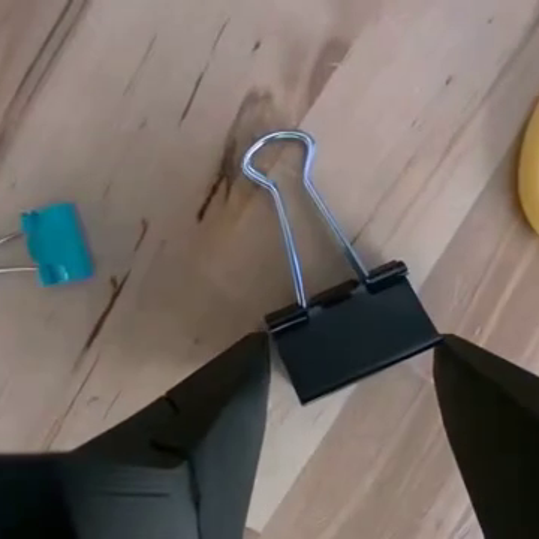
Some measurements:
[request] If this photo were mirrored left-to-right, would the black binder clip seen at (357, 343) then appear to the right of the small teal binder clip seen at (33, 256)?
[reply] no
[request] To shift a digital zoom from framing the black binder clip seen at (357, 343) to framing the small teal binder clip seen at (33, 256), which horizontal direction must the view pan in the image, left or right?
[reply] left
